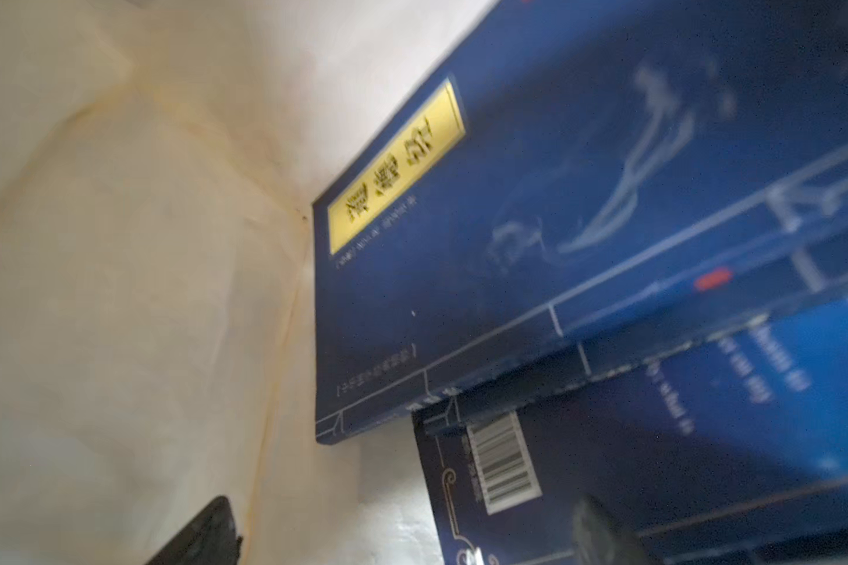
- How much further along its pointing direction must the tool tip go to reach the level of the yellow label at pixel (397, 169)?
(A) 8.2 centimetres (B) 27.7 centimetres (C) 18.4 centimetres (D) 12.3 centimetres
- (D) 12.3 centimetres
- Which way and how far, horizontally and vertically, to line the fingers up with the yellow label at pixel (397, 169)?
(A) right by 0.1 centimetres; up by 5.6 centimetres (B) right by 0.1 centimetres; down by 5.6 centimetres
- (A) right by 0.1 centimetres; up by 5.6 centimetres
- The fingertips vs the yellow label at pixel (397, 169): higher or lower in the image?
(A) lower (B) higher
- (A) lower
